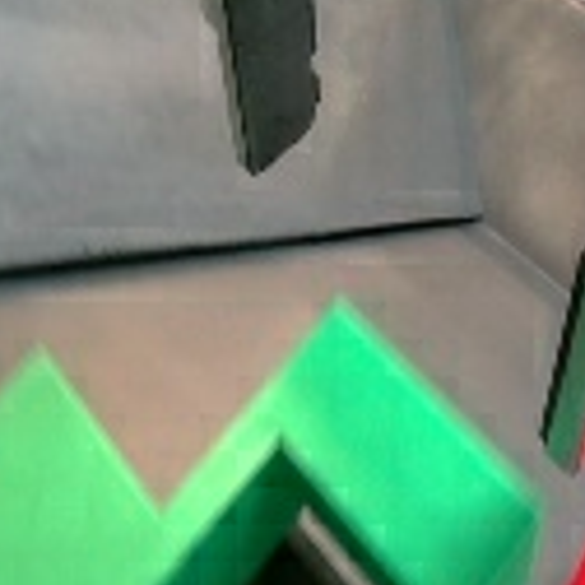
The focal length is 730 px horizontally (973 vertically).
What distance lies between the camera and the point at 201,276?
37.0cm

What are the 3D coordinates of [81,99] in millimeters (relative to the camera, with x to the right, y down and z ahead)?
(-94, -64, 348)

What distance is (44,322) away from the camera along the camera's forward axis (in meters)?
0.300

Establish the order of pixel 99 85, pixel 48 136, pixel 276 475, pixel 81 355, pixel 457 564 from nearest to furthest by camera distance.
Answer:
pixel 457 564, pixel 276 475, pixel 81 355, pixel 48 136, pixel 99 85

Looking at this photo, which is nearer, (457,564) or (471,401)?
(457,564)

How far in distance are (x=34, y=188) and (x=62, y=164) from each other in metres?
0.017

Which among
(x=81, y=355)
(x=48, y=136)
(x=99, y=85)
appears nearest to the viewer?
(x=81, y=355)

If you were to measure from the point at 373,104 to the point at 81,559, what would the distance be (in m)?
0.392

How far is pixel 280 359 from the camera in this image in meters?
0.339

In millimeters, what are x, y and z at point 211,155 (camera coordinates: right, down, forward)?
(-41, -53, 396)

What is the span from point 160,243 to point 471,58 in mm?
336

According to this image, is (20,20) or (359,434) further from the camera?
(20,20)

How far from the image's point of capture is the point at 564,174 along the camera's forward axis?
54.5 centimetres

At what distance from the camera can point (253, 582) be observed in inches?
7.44

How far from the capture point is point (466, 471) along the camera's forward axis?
5.74 inches

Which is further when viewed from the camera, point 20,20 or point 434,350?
point 434,350

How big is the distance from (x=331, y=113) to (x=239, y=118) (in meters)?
0.322

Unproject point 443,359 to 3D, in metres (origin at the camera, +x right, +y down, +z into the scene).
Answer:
(0.084, 0.028, 0.395)

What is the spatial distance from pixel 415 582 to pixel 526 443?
245 millimetres

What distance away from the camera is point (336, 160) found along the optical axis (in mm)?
469

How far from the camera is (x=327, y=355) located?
0.166m

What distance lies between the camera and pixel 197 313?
1.125ft

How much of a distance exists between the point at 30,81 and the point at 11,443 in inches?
7.48
